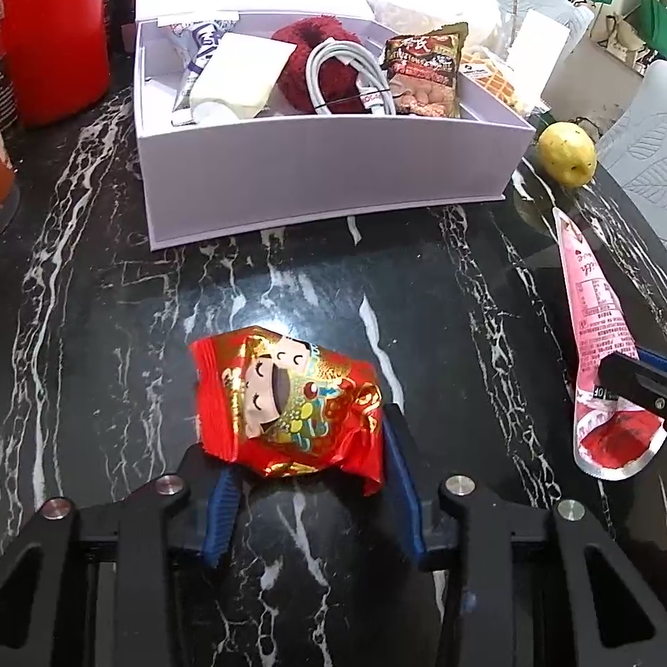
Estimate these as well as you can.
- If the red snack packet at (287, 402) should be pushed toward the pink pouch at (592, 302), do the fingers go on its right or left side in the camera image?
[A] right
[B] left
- [B]
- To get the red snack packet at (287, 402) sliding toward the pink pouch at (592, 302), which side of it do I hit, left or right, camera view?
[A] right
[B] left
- [B]
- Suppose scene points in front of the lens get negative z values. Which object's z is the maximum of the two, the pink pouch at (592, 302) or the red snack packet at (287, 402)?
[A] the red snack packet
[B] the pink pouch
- [A]
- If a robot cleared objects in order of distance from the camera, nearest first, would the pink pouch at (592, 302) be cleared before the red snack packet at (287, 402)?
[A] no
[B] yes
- [A]
